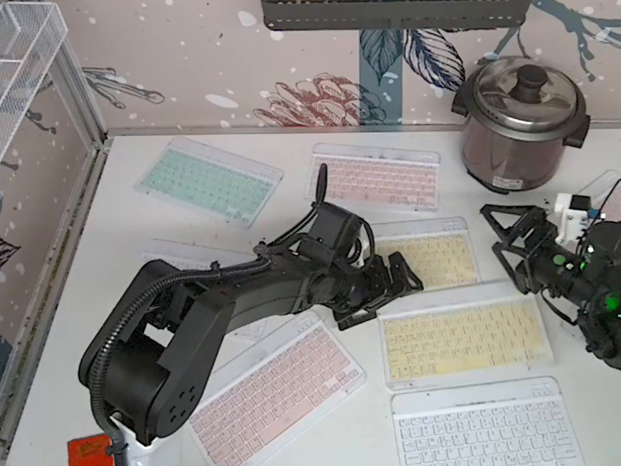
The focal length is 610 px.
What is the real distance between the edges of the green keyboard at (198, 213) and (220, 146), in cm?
15.2
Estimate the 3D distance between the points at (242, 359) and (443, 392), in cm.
30.4
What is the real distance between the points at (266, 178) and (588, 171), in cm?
61.0
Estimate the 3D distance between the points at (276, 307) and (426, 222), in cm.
46.3
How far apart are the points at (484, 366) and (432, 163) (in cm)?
41.7
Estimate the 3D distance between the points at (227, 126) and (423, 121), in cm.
41.0
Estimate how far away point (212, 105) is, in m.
1.238
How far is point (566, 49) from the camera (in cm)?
114.1
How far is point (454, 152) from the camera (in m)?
1.190
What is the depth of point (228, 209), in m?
1.107
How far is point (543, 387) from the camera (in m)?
0.887
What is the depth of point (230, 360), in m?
0.920
